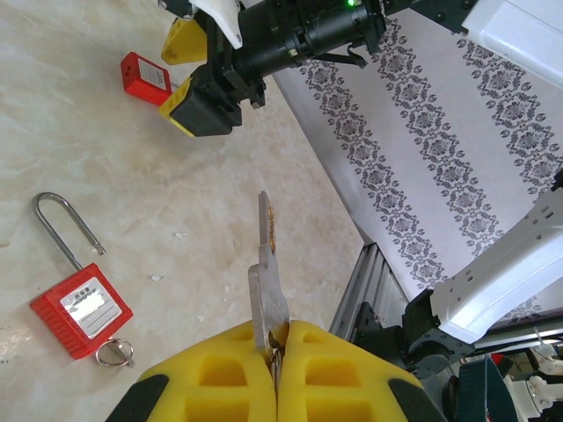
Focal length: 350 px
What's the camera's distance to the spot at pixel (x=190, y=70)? 45.1 centimetres
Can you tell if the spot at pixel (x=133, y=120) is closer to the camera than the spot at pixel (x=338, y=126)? Yes
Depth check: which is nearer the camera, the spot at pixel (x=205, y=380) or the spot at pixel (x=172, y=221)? The spot at pixel (x=205, y=380)
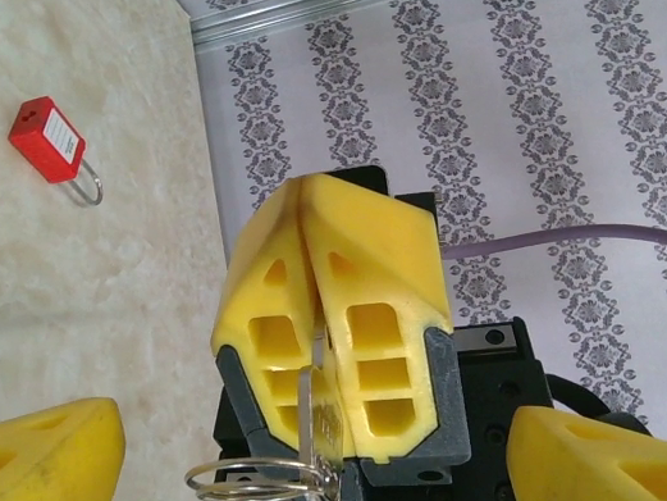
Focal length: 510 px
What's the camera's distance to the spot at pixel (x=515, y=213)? 71.7 centimetres
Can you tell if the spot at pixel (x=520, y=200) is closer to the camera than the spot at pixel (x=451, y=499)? No
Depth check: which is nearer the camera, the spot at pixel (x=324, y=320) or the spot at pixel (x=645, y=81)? The spot at pixel (x=324, y=320)
